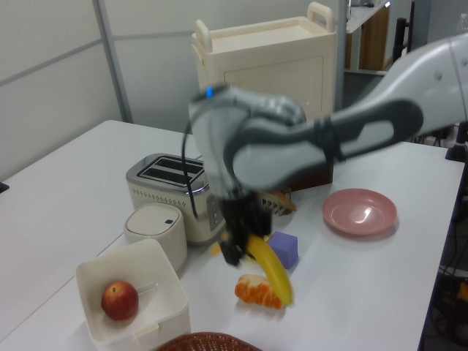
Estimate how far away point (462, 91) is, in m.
0.534
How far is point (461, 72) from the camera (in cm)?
52.9
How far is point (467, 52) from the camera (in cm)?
52.9
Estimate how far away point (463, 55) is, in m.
0.530
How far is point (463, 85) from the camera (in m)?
0.531
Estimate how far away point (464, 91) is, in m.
0.533
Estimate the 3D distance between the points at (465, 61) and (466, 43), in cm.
2.5
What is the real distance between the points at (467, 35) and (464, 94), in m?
0.075
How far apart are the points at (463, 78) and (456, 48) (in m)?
0.039
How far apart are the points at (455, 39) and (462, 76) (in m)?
0.055
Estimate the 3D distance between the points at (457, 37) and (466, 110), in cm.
9.1
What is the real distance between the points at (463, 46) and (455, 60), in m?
0.020
